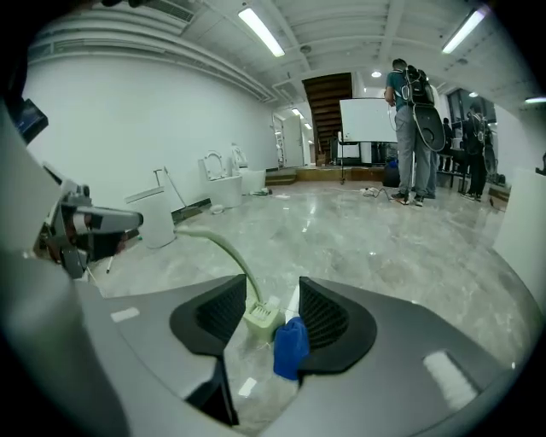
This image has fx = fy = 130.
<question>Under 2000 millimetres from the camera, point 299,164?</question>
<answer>No</answer>
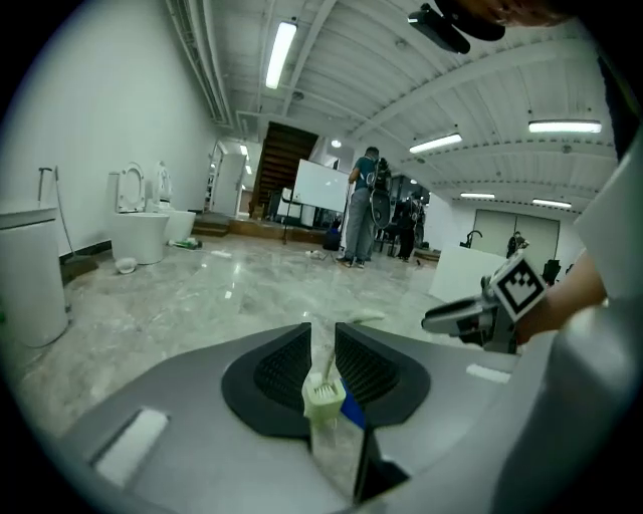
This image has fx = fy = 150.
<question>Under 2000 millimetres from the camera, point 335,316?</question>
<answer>Yes</answer>
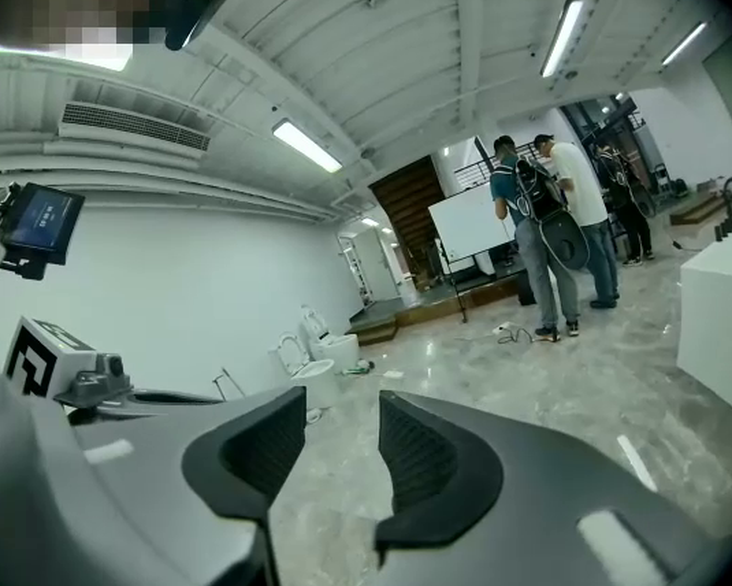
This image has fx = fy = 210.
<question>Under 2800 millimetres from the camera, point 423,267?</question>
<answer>No</answer>
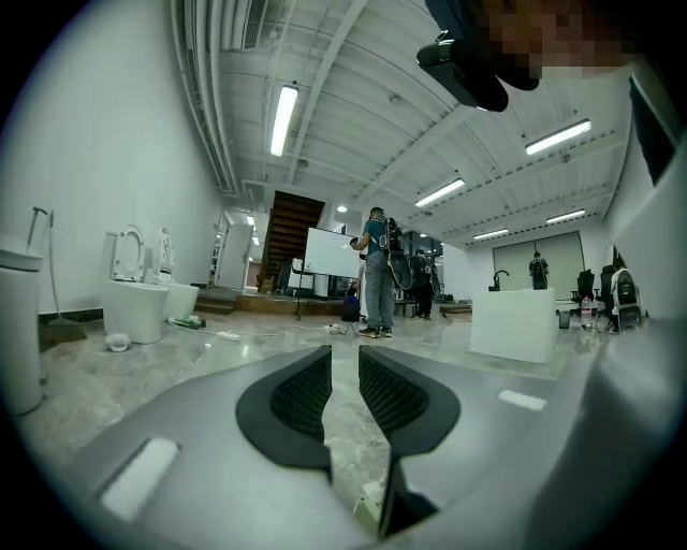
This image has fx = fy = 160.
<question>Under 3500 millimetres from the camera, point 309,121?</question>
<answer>Yes</answer>
